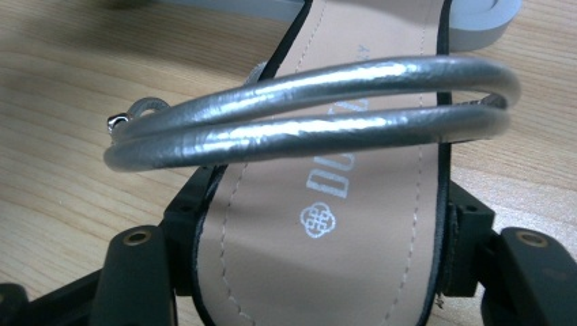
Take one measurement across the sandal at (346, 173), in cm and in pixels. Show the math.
Actual size ≈ 6.7 cm
Opposite edges: (191, 266), (512, 75)
Size in pixels = sqrt((512 - 191)^2 + (266 - 75)^2) = 374 px
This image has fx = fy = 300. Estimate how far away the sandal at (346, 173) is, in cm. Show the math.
Depth = focal length * actual size / size in pixels = 300 * 6.7 / 374 = 5.4 cm
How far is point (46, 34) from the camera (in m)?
0.17
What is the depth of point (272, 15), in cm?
15.3
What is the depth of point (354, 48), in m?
0.08
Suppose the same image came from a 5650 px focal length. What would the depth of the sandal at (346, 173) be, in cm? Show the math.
Depth = focal length * actual size / size in pixels = 5650 * 6.7 / 374 = 101.2 cm
